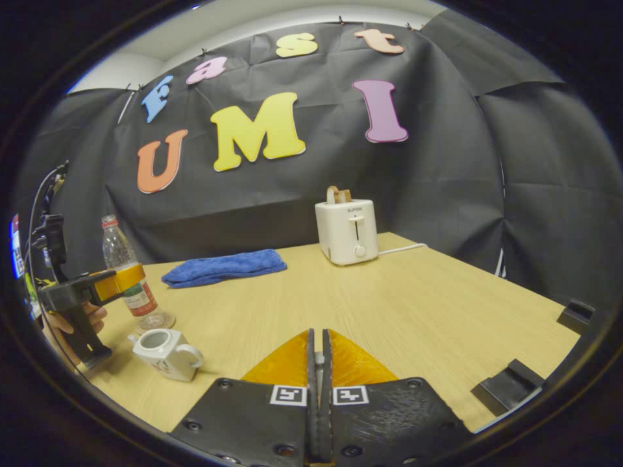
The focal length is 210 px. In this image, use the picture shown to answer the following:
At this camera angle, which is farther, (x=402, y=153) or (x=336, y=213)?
(x=402, y=153)

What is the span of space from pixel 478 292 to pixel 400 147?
1.977ft

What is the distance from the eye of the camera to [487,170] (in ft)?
1.86

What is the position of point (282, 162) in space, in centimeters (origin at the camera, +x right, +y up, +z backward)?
(-10.2, 29.1, -72.7)

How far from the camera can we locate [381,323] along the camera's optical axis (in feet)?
0.83

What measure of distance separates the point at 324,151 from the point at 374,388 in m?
0.75

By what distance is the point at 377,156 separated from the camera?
0.68 metres

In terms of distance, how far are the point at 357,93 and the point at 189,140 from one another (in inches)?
28.06

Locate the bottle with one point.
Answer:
(121, 253)

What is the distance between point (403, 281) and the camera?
1.246ft

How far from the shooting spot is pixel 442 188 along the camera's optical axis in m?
0.64

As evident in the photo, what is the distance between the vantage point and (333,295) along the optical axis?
0.37 meters

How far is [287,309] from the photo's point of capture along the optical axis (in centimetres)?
33.9

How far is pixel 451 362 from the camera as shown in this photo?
0.14 m

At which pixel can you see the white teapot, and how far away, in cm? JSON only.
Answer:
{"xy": [166, 347], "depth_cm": 14.5}

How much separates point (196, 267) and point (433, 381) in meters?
0.63

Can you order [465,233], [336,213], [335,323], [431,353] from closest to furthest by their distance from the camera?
[431,353] < [335,323] < [336,213] < [465,233]

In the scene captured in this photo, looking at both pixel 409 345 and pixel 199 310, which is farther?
pixel 199 310

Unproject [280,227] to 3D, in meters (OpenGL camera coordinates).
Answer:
(-0.115, 0.025, -0.783)
